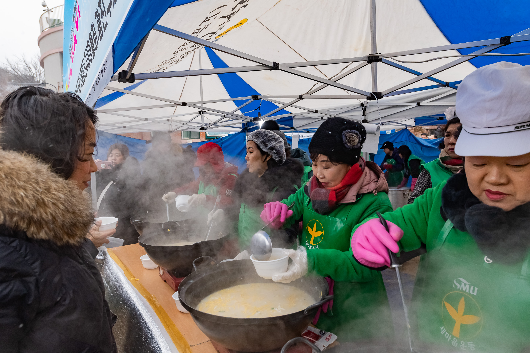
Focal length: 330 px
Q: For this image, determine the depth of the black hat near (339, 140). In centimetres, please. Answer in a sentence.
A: In this image, the depth of the black hat near (339, 140) is roughly 133.3 cm.
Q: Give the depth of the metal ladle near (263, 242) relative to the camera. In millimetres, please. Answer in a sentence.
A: The metal ladle near (263, 242) is at a depth of 1145 mm.
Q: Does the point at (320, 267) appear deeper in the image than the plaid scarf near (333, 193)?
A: no
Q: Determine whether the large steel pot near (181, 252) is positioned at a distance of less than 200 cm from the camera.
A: yes
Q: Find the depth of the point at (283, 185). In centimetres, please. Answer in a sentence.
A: The distance from the camera to the point at (283, 185) is 191.2 cm.
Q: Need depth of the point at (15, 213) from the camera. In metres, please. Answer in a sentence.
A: In this image, the depth of the point at (15, 213) is roughly 0.846 m.
